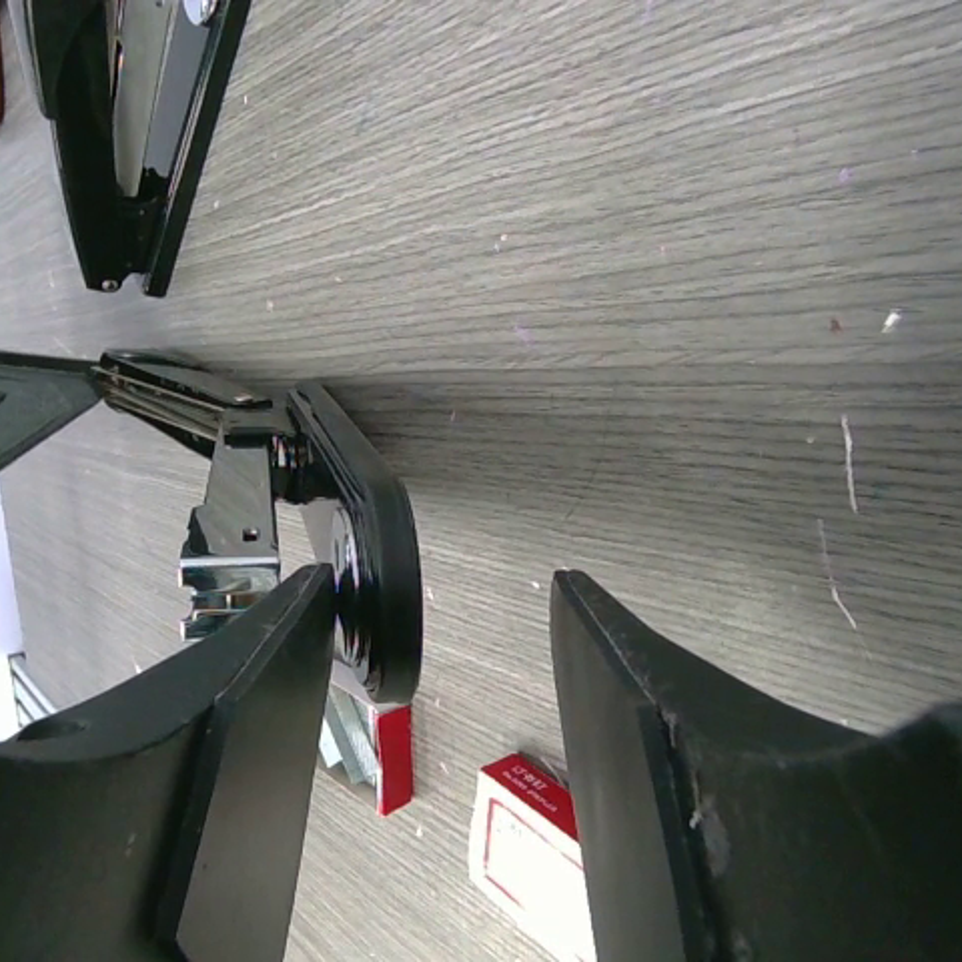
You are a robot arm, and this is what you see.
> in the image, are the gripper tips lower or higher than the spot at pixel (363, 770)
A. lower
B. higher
B
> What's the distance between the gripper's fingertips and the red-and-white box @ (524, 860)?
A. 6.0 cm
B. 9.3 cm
B
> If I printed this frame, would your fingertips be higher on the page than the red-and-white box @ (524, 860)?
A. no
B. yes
B
